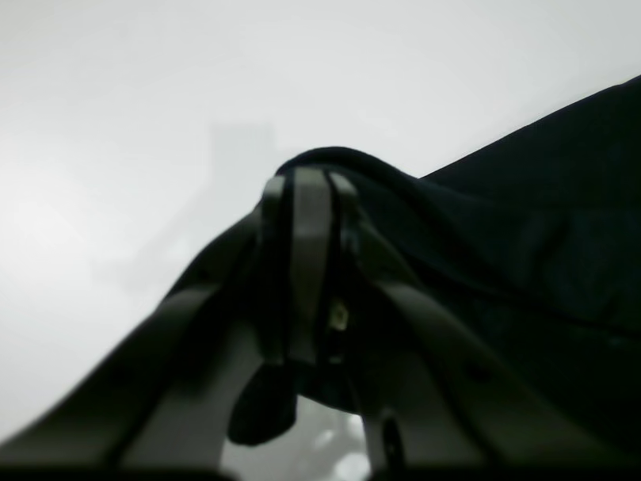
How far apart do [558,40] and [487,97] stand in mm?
60

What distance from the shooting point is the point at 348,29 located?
0.282 m

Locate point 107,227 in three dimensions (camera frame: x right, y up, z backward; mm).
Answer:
(-131, 8, -258)

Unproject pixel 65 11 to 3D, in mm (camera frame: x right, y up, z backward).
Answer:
(-177, 159, -287)

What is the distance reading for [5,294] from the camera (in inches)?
9.82

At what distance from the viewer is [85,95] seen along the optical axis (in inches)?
10.84

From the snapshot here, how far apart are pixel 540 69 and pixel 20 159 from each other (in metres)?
0.335

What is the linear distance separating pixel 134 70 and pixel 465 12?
0.220 meters

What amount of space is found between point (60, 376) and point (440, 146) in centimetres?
26.1

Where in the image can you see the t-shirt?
[615,225]

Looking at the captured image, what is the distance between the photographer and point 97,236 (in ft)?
0.842

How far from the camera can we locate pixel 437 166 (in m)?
0.265

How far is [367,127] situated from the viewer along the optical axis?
26.9 centimetres

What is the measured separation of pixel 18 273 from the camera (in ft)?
0.828

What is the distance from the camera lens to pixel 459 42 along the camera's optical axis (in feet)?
0.914
